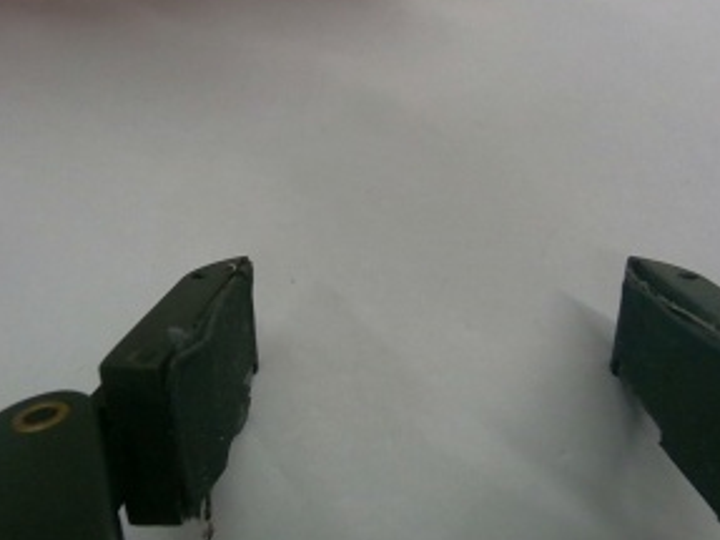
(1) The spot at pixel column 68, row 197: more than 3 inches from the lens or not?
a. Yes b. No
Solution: a
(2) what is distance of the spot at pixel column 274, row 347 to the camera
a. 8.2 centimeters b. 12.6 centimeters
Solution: b
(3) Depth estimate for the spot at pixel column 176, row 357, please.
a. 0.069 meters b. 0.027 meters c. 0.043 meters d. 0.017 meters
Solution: a
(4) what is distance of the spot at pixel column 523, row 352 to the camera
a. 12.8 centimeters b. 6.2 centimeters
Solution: a
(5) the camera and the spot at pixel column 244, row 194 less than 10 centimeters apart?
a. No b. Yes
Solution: a
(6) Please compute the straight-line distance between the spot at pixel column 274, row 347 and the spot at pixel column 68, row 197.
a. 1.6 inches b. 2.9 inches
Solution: b
